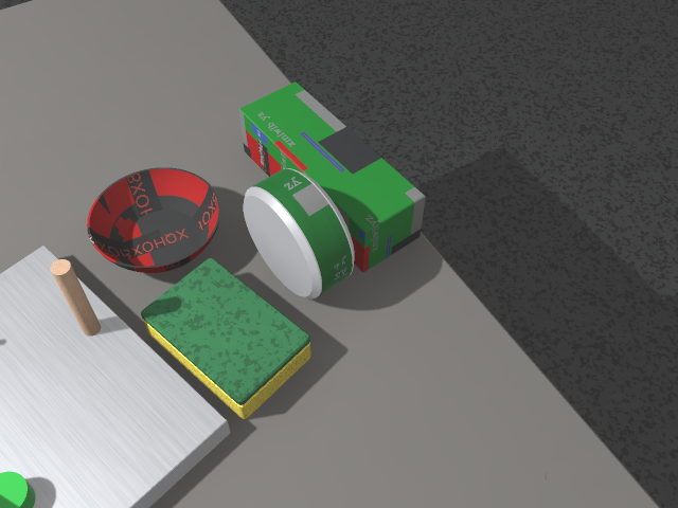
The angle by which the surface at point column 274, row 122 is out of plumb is 90 degrees.
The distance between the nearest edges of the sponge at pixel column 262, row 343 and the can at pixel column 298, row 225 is 2 centimeters.
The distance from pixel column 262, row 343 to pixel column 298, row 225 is 8 centimeters.
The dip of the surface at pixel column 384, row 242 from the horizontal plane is 90 degrees.
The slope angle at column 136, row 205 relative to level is 52 degrees.
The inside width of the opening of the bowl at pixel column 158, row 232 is 9 centimeters.
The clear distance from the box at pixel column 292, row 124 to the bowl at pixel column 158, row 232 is 5 centimeters.
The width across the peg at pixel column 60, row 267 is 1 centimeter.
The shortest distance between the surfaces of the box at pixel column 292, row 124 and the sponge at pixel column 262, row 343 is 7 centimeters.
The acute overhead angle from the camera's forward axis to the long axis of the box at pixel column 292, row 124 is 38 degrees.
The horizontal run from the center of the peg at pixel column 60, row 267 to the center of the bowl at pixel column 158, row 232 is 9 centimeters.
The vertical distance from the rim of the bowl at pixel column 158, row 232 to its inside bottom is 3 centimeters.
